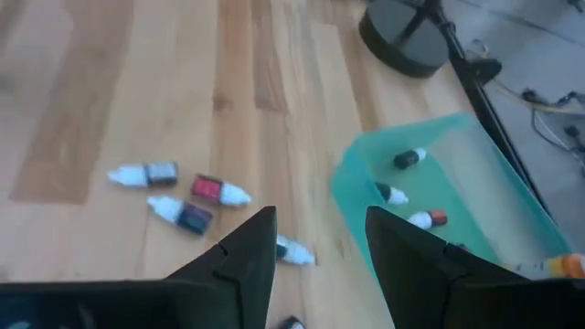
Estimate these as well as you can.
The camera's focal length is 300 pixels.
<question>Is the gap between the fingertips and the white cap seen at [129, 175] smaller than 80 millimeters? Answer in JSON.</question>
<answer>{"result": false}</answer>
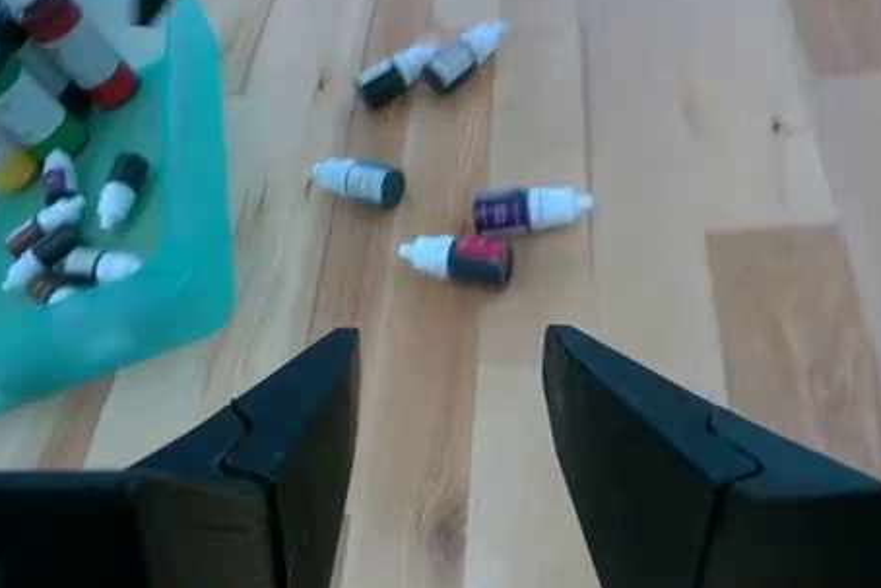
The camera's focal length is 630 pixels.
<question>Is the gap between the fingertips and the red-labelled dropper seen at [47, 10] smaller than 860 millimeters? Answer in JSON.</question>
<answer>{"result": true}</answer>
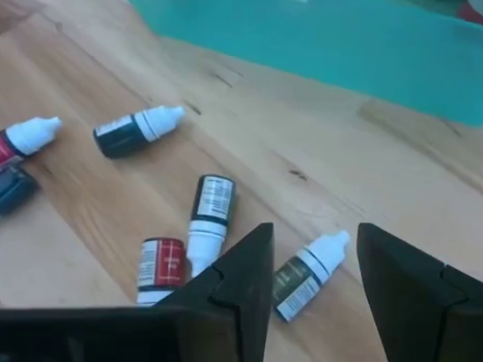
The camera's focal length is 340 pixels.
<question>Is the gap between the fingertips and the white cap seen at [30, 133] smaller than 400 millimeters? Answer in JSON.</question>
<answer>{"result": true}</answer>
